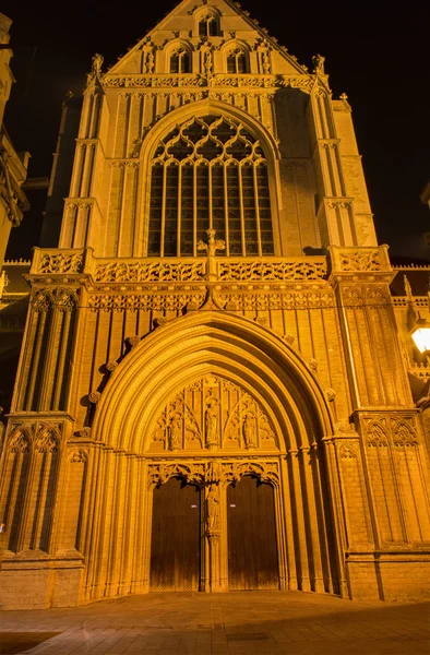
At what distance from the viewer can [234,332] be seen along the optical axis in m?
12.3

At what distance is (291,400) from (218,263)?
4054mm

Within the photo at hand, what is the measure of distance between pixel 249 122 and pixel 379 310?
8.80m

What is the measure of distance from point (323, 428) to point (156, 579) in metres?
5.06

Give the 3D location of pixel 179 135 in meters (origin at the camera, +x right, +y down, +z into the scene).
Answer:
(-1.23, -6.63, 17.00)

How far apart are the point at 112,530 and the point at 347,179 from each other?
12.5 meters

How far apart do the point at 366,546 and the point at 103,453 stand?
5.77 meters

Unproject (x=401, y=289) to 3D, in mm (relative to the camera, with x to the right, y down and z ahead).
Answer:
(10186, -2061, 26875)

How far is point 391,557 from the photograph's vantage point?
9.46 metres

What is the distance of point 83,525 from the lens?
32.4 ft

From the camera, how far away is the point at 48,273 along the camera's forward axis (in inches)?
489

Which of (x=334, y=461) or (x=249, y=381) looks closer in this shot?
(x=334, y=461)

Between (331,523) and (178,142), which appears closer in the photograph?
(331,523)

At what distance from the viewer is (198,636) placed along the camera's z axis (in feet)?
19.9

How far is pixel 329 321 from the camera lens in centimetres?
1220

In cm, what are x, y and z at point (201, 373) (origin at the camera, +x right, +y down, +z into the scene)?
(-35, 120, 1269)

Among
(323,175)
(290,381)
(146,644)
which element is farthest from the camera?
(323,175)

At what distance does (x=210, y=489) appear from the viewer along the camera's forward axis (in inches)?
452

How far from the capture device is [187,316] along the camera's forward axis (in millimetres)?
12141

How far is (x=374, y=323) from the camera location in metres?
11.8

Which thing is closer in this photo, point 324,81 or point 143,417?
point 143,417

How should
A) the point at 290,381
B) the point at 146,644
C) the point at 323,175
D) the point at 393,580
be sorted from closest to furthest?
the point at 146,644, the point at 393,580, the point at 290,381, the point at 323,175

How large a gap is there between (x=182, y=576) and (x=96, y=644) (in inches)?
230
